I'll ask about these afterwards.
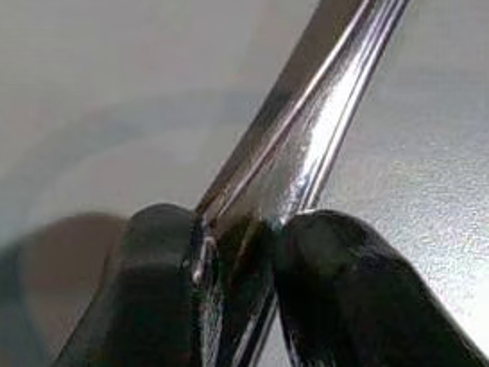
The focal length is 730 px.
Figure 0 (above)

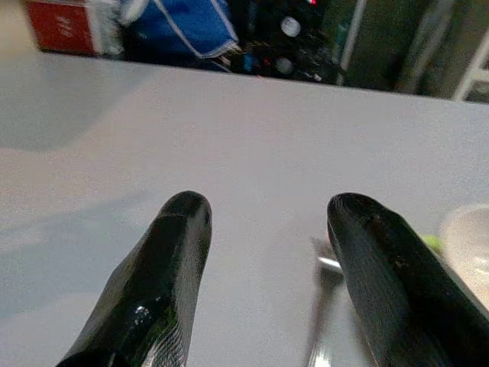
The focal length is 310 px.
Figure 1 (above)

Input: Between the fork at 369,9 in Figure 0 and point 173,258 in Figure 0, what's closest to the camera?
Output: Going with point 173,258 in Figure 0.
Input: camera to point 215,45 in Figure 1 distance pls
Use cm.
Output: Roughly 76.2 cm from the viewpoint.
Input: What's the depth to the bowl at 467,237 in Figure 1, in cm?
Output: It's about 22.8 cm away.
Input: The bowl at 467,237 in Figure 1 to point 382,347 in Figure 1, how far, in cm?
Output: 20.6 cm or so.
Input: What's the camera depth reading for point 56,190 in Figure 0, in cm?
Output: About 10.7 cm.
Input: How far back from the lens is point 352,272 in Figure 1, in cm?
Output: About 8.6 cm from the camera.
